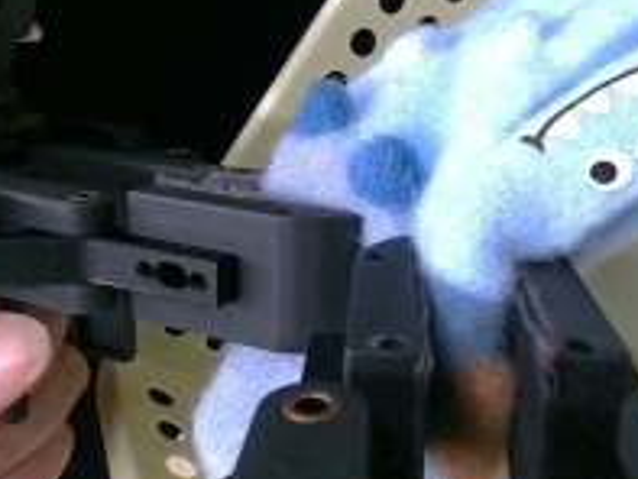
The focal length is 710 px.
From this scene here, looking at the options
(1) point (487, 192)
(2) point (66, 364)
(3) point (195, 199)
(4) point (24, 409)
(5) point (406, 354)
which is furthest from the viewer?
(2) point (66, 364)

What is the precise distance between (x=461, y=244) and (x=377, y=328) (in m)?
0.02

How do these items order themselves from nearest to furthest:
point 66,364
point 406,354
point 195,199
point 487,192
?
point 406,354
point 487,192
point 195,199
point 66,364

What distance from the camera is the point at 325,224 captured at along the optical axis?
0.12m

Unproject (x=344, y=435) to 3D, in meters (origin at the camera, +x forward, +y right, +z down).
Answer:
(0.057, 0.002, 0.016)

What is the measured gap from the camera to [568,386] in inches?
2.51

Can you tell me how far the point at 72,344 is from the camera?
193 millimetres

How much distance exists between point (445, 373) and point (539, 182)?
0.03 metres

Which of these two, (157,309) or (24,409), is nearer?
(157,309)

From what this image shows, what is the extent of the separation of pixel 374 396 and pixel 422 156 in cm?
6.5

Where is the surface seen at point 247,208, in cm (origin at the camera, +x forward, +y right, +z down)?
(11.5, -1.1, -0.5)

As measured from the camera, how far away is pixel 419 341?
0.226 ft

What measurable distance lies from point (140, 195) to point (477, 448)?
7.0cm

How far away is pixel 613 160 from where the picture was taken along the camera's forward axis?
0.268ft

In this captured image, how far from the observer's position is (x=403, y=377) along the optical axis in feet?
0.22

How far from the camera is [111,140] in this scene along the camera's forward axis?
187 millimetres

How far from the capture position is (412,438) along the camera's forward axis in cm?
6.7

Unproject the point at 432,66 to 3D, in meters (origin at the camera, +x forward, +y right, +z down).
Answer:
(0.127, 0.021, -0.031)

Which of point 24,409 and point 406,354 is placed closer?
point 406,354

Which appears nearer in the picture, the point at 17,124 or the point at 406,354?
the point at 406,354

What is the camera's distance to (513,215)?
86 millimetres
